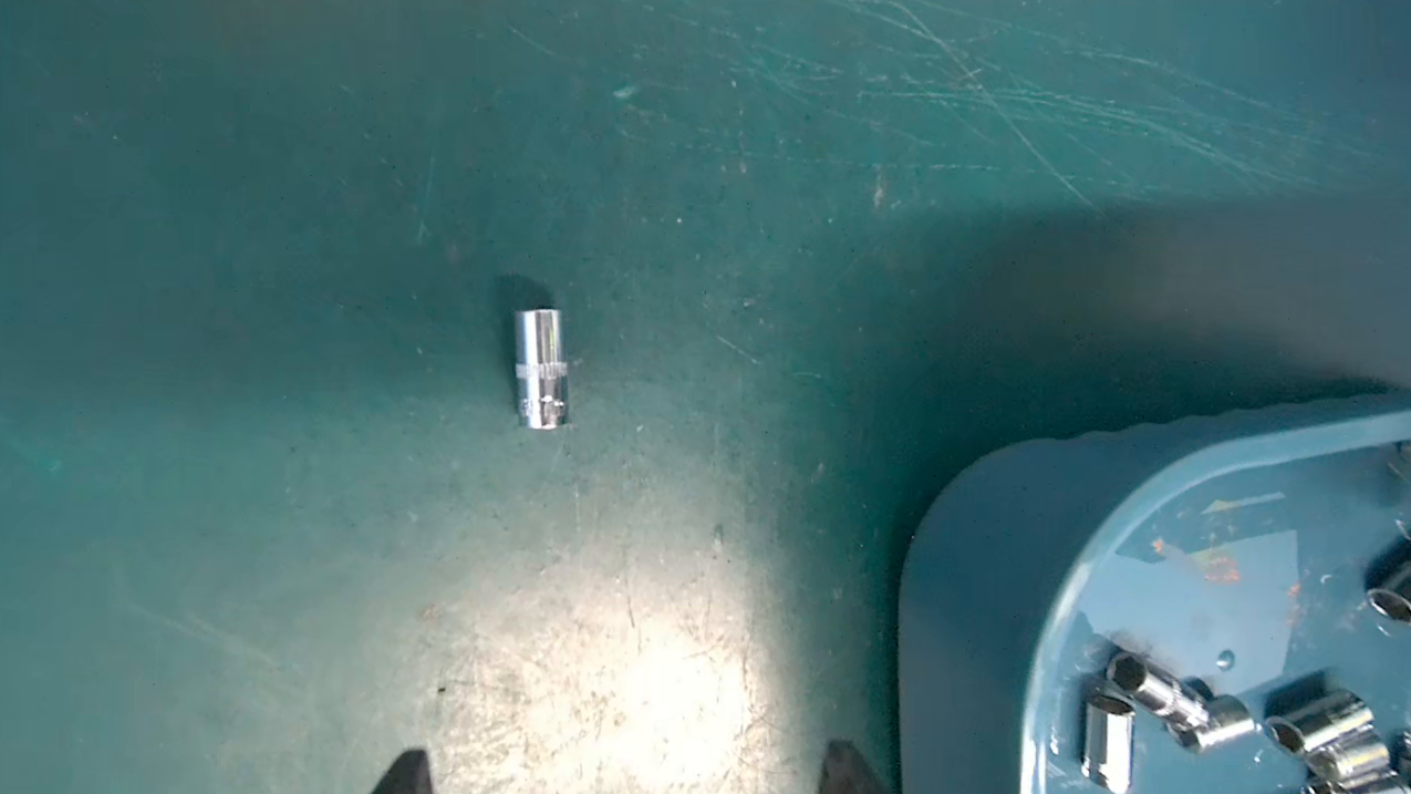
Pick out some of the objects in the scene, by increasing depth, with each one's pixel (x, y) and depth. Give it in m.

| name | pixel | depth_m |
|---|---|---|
| silver metal socket | [541, 365] | 0.167 |
| silver metal socket | [1151, 687] | 0.209 |
| silver metal socket | [1228, 720] | 0.218 |
| silver metal socket | [1319, 724] | 0.224 |
| silver metal socket | [1351, 758] | 0.226 |

